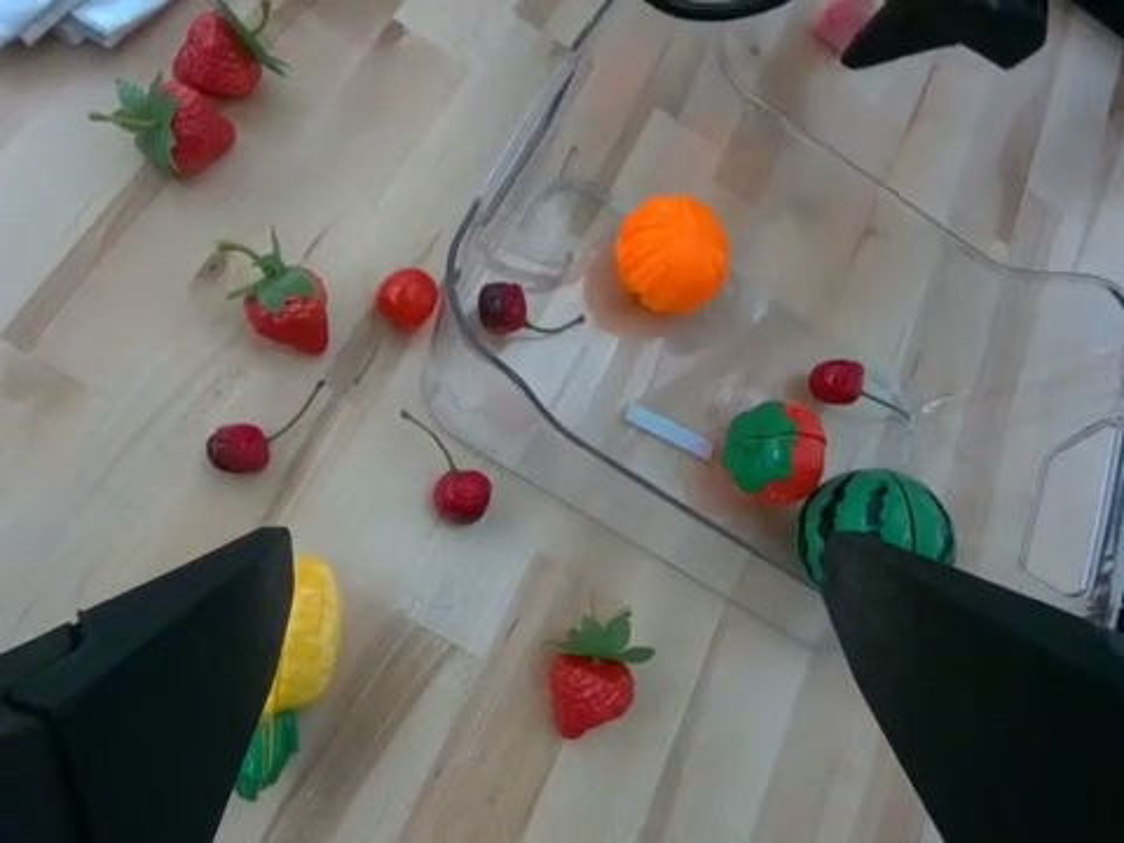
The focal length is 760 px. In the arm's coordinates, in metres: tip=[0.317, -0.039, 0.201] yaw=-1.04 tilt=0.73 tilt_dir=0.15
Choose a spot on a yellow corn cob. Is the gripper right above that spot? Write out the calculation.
Yellow corn cob: at (312, 633)
Going straight down, the gripper lands at: (356, 642)
Error right in the picture ≈ -0.019 m
Error up in the picture ≈ 0.001 m
Picture right, in the arm's axes = (cos(yaw), sin(yaw)) = (cos(-1.04), sin(-1.04)) = (0.506, -0.862)
Picture up, in the arm's axes = (-sin(yaw), cos(yaw)) = (0.862, 0.506)
Move = error right × picture right + error up × picture up = -0.019 × (0.506, -0.862) + 0.001 × (0.862, 0.506) = (-0.009, 0.017) m
Target = tip + move = (0.317, -0.039) + (-0.009, 0.017) = (0.308, -0.022) m
Length of the move = √((-0.009)² + 0.017²) = 0.019 m
Lined up (within 0.02 m)? 0.019 < 0.02, so yes
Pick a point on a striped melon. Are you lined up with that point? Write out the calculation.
Striped melon: at (874, 502)
Going straight down, the gripper lands at: (356, 642)
Error right in the picture ≈ 0.199 m
Error up in the picture ≈ 0.054 m
Picture right, in the arm's axes = (cos(yaw), sin(yaw)) = (cos(-1.04), sin(-1.04)) = (0.506, -0.862)
Picture up, in the arm's axes = (-sin(yaw), cos(yaw)) = (0.862, 0.506)
Move = error right × picture right + error up × picture up = 0.199 × (0.506, -0.862) + 0.054 × (0.862, 0.506) = (0.147, -0.144) m
Target = tip + move = (0.317, -0.039) + (0.147, -0.144) = (0.464, -0.183) m
Length of the move = √(0.147² + (-0.144)²) = 0.206 m
Lined up (within 0.02 m)? 0.206 ≥ 0.02, so no
